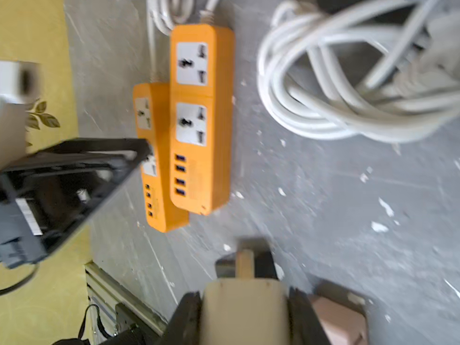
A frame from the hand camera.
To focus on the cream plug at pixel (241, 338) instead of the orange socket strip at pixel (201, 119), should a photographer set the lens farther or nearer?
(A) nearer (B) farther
(A)

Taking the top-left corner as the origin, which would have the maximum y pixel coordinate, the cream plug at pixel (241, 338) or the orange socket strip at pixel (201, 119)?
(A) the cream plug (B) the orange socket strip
(A)

